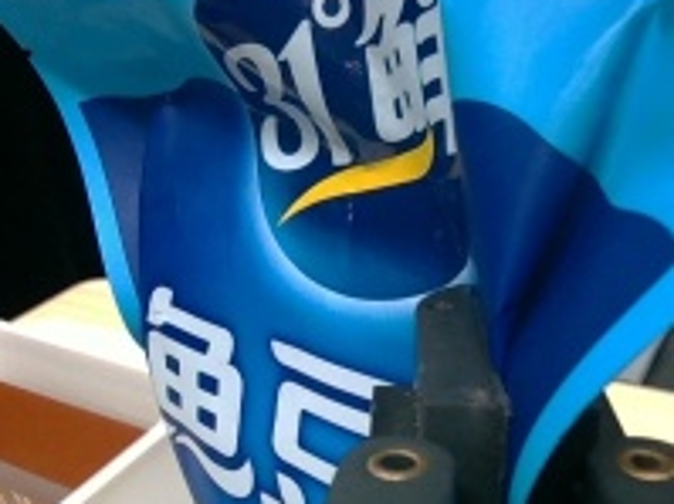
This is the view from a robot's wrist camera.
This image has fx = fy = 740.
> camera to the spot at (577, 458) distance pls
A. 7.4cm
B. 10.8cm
A
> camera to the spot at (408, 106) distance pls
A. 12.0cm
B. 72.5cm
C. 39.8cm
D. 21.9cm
A
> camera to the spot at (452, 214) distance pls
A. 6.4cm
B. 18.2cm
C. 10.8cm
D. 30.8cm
C
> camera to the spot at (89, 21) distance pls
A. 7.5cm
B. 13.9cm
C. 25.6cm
B
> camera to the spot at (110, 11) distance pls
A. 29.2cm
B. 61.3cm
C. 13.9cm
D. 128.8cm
C
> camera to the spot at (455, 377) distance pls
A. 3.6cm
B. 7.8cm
B
